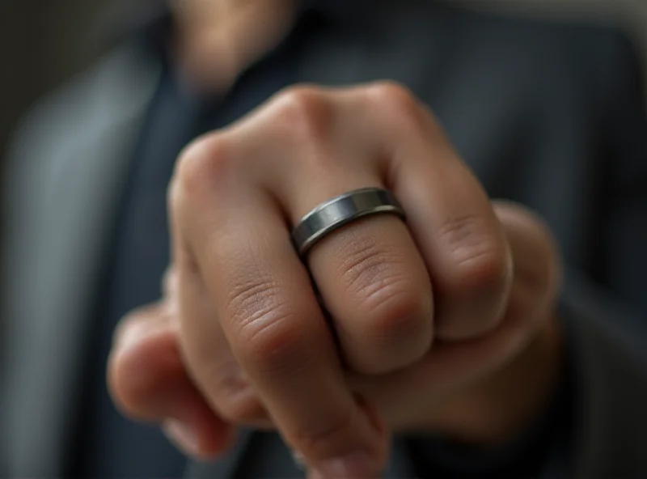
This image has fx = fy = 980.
Q1. From where this photo was taken, how far away is the silver ring?
A) 1.8 cm
B) 8.6 cm
C) 18.8 cm
D) 4.0 cm
A1. C)

Q2. Is distance camera to the spot at pixel (297, 280) smaller than 12 cm?
A) No
B) Yes
A2. A)

Q3. How far is the spot at pixel (311, 195) from the silver ring near (342, 214)? I need it in cm.
A3. 1.0 cm

Q4. Distance from the spot at pixel (296, 200) to the spot at pixel (315, 181)? I need it in cm.
A4. 0.5 cm

Q5. What's the camera depth reading for the spot at pixel (296, 200)?
A) 39.1 cm
B) 19.9 cm
C) 76.8 cm
A5. B)

Q6. Give me the depth of the spot at pixel (311, 195).
A) 10.5 cm
B) 36.5 cm
C) 68.2 cm
D) 19.6 cm
A6. D)

Q7. Depth to the spot at pixel (315, 181), please.
A) 8.4 cm
B) 12.9 cm
C) 19.7 cm
A7. C)

